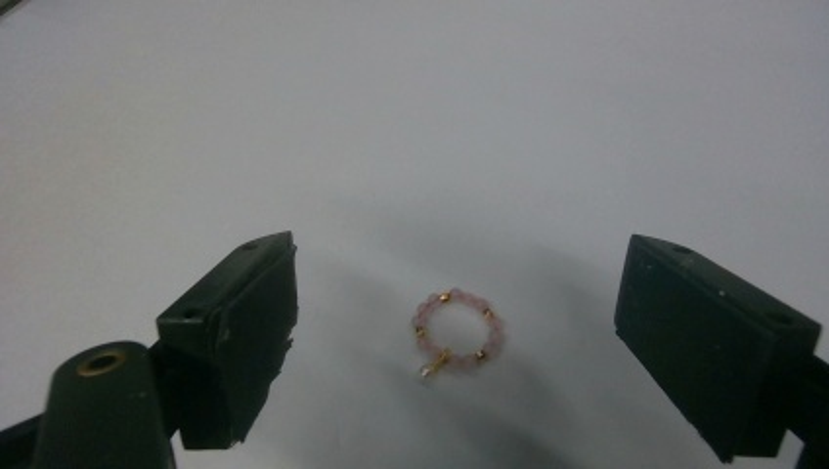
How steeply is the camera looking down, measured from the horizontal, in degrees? 58
